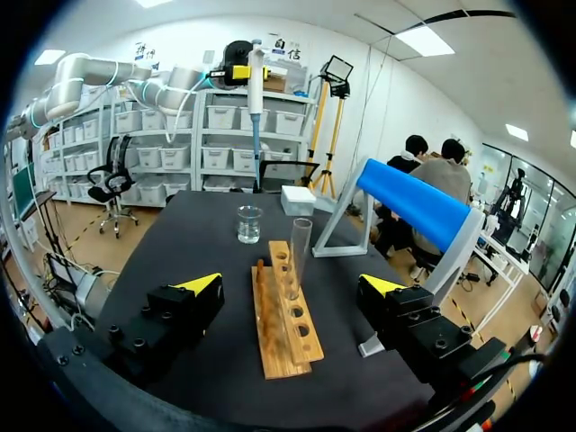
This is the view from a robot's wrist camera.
The camera is separated from the tube at [299, 247] by 0.2 meters.
The camera is separated from point [430, 248] by 0.9 meters.
The camera is separated from point [405, 270] by 1.6 meters.
The camera is separated from point [312, 67] by 1.9 meters.
The camera is separated from point [289, 109] by 2.1 meters.
The camera is separated from point [374, 143] by 2.6 meters.
Subtracting the depth of point [265, 224] from that of point [379, 70] gives 1.5 meters.
